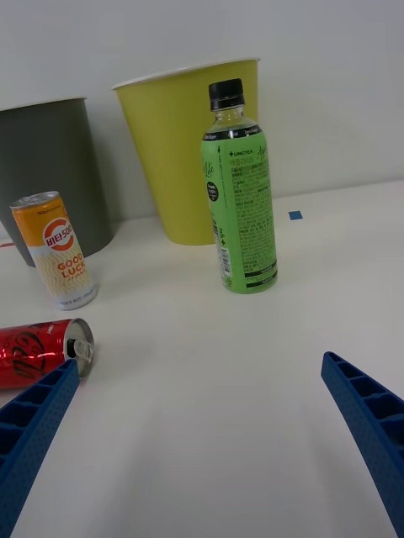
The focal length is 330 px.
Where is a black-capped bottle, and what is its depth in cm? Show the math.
Pixel: (240, 202)
Opposite edges: (223, 81), (254, 293)
Apparent span = √((254 - 223)² + (293 - 81)²) = 214 px
True span ≈ 20.5 cm
Depth = focal length · true span / apparent span = 330 · 20.5 / 214 = 31.6 cm
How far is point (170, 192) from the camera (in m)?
0.469
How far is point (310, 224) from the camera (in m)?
0.496
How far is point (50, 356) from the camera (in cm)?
26.5
